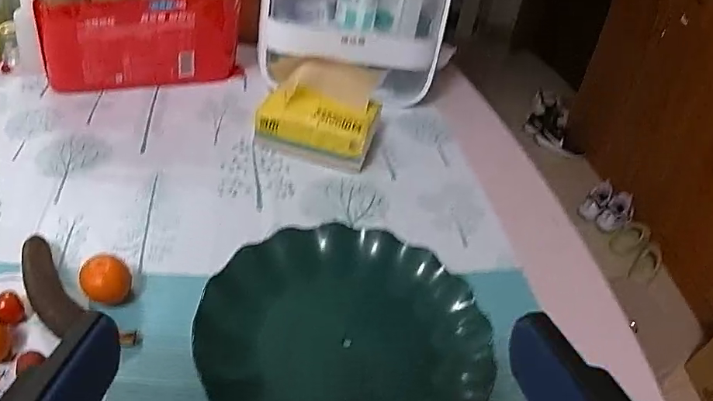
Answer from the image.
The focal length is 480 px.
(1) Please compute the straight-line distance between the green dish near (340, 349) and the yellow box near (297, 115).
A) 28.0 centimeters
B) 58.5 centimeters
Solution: A
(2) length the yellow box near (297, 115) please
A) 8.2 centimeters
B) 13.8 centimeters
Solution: B
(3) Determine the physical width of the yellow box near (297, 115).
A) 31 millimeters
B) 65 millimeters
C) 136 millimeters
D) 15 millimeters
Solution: B
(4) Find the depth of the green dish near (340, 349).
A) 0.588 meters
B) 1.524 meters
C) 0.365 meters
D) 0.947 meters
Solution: C
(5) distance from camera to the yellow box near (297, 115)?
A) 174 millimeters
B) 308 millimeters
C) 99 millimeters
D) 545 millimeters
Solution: D
